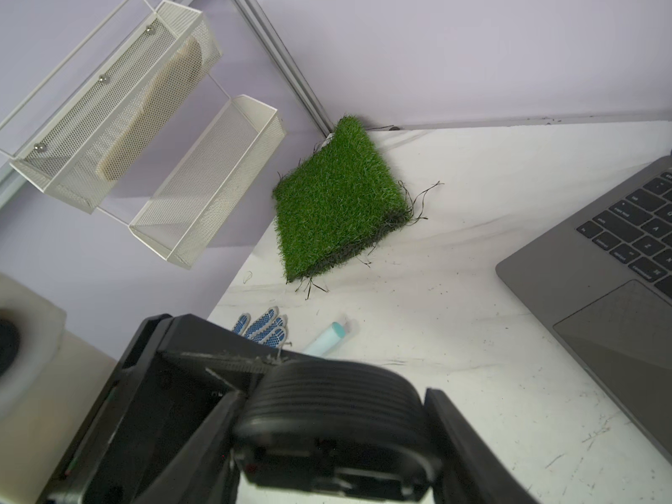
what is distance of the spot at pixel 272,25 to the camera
611 millimeters
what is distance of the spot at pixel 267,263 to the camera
634 millimeters
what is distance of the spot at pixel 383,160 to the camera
583 millimeters
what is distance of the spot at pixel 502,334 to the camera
323 millimeters
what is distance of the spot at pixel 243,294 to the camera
626 millimeters
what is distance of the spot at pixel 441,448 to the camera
80 millimeters
